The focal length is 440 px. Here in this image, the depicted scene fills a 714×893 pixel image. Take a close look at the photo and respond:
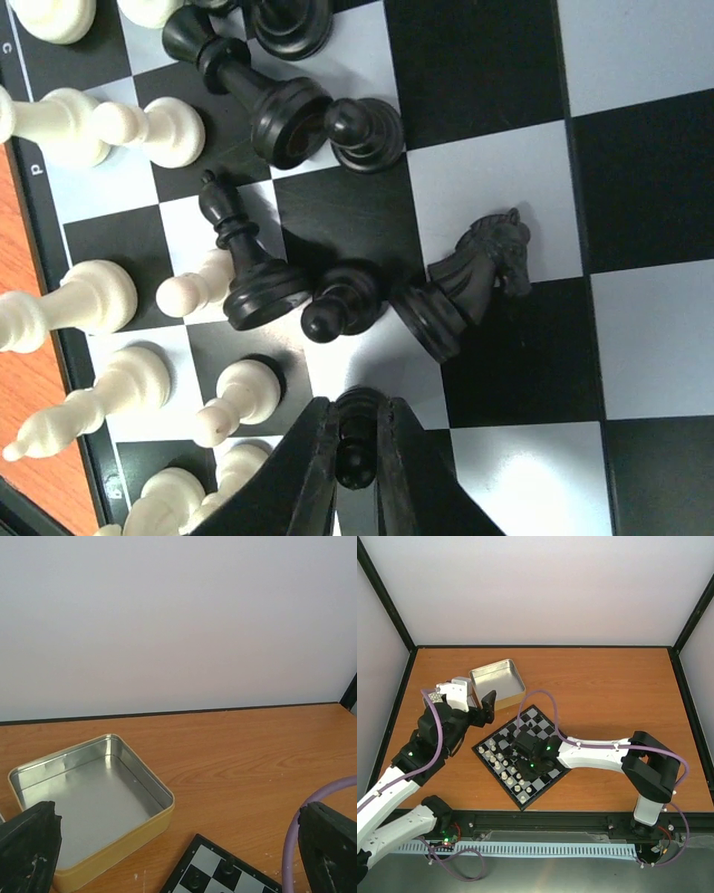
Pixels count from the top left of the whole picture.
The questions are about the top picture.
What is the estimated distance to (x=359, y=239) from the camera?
3.88 inches

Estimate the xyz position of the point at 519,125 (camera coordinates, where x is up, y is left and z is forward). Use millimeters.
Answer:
(28, -33, 87)

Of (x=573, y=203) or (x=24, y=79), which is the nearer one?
(x=573, y=203)

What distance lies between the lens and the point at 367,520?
0.109 m

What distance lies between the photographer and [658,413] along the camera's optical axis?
89 millimetres

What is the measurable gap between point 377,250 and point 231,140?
0.142 feet

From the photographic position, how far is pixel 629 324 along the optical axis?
0.088 meters

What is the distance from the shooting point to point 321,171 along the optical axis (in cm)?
9.8

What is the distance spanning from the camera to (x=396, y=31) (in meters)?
0.090

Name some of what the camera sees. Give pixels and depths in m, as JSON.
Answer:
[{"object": "black knight", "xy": [480, 274], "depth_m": 0.084}, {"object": "black pawn", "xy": [340, 304], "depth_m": 0.083}, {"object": "board", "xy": [480, 190], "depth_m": 0.091}, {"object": "wooden table", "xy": [17, 369], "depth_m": 0.152}]

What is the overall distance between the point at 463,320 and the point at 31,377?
5.98 inches

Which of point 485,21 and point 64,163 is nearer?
point 485,21

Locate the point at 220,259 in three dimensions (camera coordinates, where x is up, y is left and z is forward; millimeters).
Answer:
(2, 31, 101)

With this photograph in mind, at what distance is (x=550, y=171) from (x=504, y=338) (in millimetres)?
36

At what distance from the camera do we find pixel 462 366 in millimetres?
97

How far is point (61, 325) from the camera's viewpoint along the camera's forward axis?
0.101 m

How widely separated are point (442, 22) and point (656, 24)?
0.039 m
